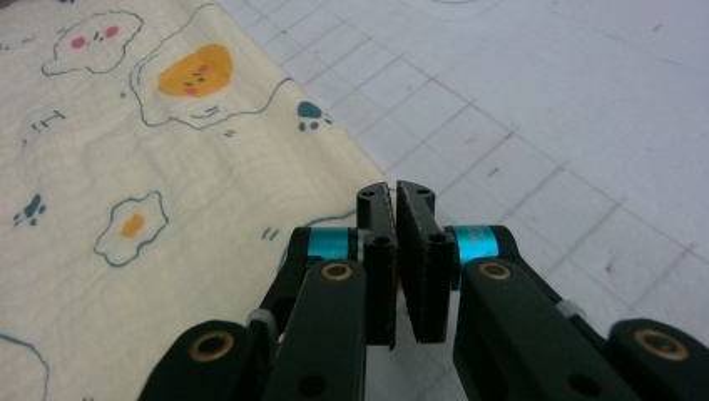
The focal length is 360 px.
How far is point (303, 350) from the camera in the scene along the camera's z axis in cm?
5.1

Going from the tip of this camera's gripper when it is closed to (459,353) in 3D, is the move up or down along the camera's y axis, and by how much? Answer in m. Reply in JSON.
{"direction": "down", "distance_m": 0.024}

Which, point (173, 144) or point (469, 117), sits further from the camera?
point (173, 144)

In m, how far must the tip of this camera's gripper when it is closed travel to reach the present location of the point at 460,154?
0.039

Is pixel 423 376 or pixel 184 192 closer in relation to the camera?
pixel 423 376

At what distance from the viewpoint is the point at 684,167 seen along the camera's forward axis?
109 mm

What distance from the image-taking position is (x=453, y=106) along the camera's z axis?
137mm

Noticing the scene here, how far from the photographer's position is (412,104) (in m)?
0.141

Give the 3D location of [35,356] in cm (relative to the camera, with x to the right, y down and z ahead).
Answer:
(-10.7, 5.3, 12.1)

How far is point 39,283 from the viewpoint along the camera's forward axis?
136mm

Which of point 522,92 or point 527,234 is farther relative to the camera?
point 522,92

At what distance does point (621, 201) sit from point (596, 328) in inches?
1.56

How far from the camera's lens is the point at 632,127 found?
0.389 feet

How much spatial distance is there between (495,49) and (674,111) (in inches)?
2.52

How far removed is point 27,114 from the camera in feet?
0.618

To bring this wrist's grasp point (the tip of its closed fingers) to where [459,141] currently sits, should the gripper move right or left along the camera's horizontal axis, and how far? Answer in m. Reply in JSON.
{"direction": "right", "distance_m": 0.028}

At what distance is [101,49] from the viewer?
204mm

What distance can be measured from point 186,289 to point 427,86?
0.381 feet

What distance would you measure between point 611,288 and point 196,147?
0.154 metres

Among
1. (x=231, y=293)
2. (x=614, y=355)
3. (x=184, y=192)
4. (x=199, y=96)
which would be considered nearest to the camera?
(x=614, y=355)

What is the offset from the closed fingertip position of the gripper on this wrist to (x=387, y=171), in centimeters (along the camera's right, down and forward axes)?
(0.3, -1.7, 1.7)

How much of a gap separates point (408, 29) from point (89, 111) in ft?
0.526

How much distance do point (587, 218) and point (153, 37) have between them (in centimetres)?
22.4

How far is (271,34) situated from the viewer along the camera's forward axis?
0.179 metres

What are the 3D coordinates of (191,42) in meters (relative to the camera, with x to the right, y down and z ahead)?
(-0.085, -0.083, 0.190)

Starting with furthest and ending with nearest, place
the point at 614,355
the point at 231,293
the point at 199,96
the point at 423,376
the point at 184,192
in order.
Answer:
1. the point at 199,96
2. the point at 184,192
3. the point at 231,293
4. the point at 423,376
5. the point at 614,355

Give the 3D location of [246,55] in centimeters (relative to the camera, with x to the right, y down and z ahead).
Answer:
(-5.2, -7.0, 17.5)
